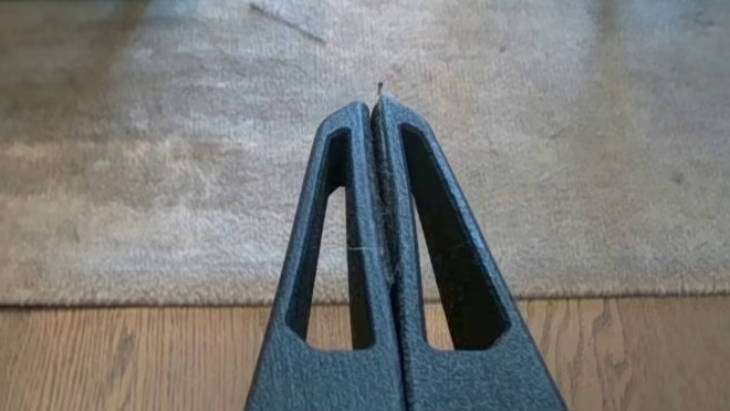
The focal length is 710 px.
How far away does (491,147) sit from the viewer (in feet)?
2.75

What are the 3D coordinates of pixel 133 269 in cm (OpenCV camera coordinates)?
(-24.6, 6.8, 74.2)

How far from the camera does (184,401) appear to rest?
0.70m

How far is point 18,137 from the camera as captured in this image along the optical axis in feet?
2.60

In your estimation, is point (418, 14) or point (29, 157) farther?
point (418, 14)

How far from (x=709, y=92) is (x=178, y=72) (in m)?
0.65

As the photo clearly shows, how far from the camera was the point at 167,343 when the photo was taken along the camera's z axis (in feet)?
2.37

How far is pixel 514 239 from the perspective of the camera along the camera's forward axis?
793mm

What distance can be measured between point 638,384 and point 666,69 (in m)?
0.40

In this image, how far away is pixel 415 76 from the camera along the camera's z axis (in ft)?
2.86

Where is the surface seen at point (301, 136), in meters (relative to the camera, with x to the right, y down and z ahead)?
(-0.075, -0.078, 0.810)

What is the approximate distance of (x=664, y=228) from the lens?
81.5 cm

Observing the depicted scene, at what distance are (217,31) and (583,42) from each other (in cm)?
46.5

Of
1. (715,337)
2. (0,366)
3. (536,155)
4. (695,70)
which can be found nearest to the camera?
(0,366)

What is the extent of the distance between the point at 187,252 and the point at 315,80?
0.26 m

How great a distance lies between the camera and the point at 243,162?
31.70 inches

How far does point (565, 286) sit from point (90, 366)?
1.626 ft

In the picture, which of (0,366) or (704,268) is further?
(704,268)

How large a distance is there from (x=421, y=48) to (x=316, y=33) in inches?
5.26

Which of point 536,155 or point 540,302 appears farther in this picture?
point 536,155

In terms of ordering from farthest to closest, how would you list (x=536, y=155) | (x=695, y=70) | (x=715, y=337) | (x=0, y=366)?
(x=695, y=70), (x=536, y=155), (x=715, y=337), (x=0, y=366)

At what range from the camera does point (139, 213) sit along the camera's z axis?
2.522 feet

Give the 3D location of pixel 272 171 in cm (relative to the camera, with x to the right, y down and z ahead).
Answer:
(-10.7, -3.9, 80.3)
